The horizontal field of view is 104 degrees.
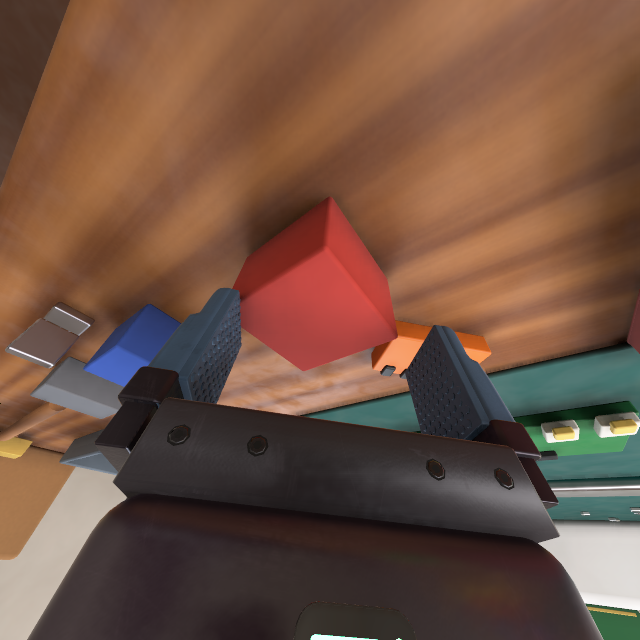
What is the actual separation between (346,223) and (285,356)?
8.5cm

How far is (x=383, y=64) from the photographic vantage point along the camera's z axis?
9.5 centimetres

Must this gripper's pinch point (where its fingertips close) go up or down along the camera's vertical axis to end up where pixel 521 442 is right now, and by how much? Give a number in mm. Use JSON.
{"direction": "down", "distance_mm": 29}

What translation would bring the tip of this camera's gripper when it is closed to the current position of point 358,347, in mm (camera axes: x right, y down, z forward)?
(16, 7, 10)

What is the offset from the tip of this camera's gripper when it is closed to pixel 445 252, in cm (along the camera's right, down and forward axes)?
(7.0, -4.9, 2.0)

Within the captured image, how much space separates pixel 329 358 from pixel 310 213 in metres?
0.083

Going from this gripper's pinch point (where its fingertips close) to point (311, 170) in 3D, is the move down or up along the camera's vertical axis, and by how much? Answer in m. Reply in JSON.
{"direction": "up", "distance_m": 0.083}

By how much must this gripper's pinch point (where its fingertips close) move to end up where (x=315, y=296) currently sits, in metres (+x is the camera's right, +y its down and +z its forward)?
(-0.008, -0.019, -0.016)

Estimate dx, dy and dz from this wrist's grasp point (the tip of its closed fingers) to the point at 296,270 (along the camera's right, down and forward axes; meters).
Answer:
(-0.016, -0.029, -0.026)

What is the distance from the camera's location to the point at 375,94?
101 mm

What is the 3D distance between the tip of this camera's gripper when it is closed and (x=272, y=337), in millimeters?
34

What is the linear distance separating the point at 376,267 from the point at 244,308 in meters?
0.083

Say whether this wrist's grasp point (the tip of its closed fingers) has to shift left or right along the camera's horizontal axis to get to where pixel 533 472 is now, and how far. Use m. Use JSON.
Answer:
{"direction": "right", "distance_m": 0.056}

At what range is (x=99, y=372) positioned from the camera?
0.657 ft

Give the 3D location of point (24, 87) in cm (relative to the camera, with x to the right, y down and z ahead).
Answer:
(-82.4, -64.8, 69.2)

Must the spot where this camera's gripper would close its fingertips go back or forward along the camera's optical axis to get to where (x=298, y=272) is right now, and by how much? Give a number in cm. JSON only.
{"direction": "back", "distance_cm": 2.5}

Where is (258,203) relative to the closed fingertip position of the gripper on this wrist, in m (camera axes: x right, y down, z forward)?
(-0.040, -0.073, 0.006)

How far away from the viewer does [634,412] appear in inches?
9.41

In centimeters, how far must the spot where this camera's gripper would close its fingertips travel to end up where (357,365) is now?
12.7

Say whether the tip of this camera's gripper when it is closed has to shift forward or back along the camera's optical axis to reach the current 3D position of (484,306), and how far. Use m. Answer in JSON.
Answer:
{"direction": "forward", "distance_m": 0.050}
